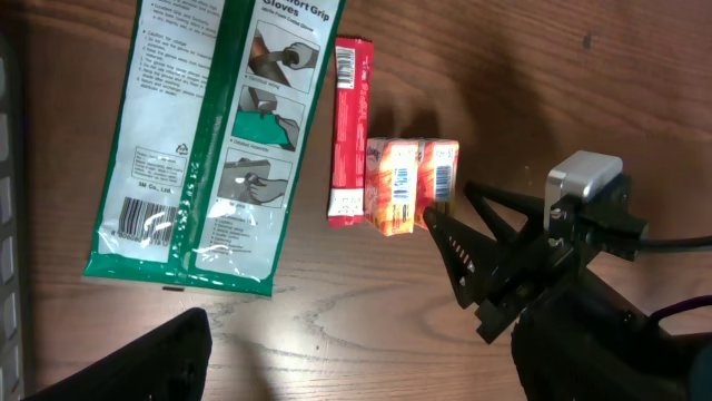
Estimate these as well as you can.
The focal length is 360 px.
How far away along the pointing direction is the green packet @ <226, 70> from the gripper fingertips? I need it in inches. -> Still 8.0 inches.
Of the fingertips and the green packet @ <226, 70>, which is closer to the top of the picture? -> The green packet @ <226, 70> is nearer the top of the picture than the fingertips.
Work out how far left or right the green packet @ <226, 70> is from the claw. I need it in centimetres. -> Probably 9.6 centimetres to the left.
